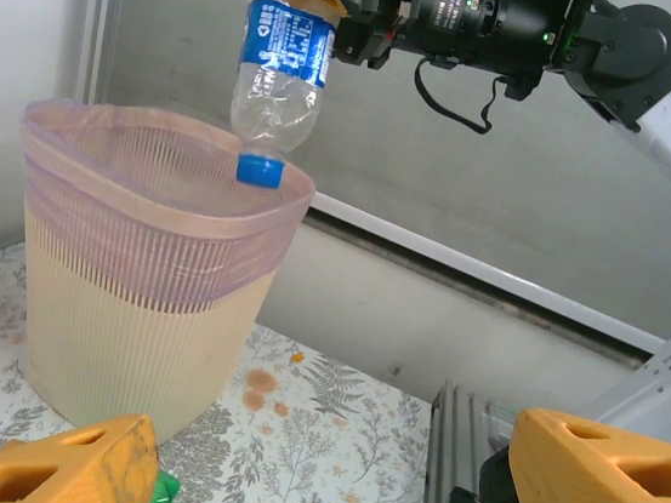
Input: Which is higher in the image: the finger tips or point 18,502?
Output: the finger tips
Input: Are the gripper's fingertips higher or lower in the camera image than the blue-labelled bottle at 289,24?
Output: lower
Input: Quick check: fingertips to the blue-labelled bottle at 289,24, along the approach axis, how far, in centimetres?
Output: about 26.5 centimetres
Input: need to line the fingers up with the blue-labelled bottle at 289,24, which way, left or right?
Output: left
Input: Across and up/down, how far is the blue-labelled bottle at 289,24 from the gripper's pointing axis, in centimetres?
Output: left by 2.7 centimetres, then up by 7.7 centimetres
